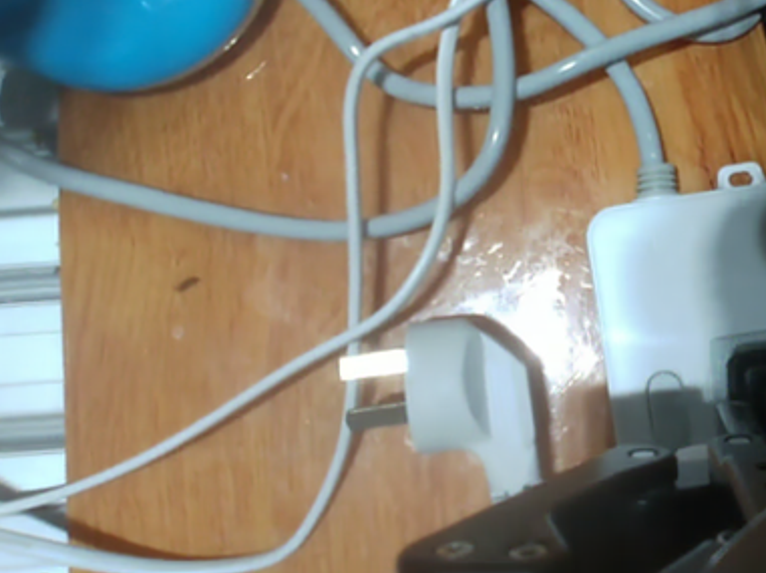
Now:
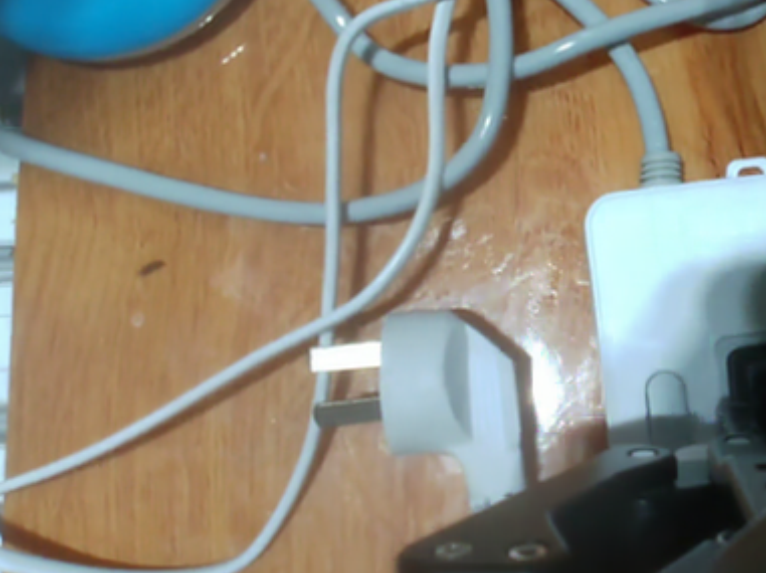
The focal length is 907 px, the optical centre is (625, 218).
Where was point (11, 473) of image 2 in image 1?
[72, 477]
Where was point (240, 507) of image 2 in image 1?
[281, 500]
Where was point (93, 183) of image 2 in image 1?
[128, 206]
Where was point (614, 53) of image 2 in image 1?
[611, 70]
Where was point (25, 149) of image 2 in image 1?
[62, 177]
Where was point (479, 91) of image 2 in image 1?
[485, 111]
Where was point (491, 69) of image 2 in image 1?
[495, 91]
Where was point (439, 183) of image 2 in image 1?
[451, 200]
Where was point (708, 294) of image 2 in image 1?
[704, 298]
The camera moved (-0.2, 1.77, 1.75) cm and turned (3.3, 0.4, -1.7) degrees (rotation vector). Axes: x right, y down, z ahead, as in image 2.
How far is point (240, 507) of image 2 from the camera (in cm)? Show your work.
In image 1: (281, 500)
Lens distortion: small
With the camera's turn undone = (281, 500) rotated by (-3.3, -0.4, 1.7) degrees = (258, 548)
Parallax in y = 548 − 507 = 41 px
Pixels from centre = 548 − 218 = 330 px
Depth = (focal length × move down − pixels from centre × move ahead) ÷ parallax = (907 × 1.77 − 330 × 1.75) ÷ 41 = (1605.39 − 577.5) ÷ 41 = 1027.89 ÷ 41 = 25.1 cm
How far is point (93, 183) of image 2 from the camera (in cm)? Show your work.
In image 1: (128, 206)
Lens distortion: small
With the camera's turn undone = (128, 206) rotated by (-3.3, -0.4, 1.7) degrees = (119, 243)
Parallax in y = 243 − 183 = 60 px
Pixels from centre = 243 − 218 = 25 px
Depth = (focal length × move down − pixels from centre × move ahead) ÷ parallax = (907 × 1.77 − 25 × 1.75) ÷ 60 = (1605.39 − 43.75) ÷ 60 = 1561.64 ÷ 60 = 26.0 cm
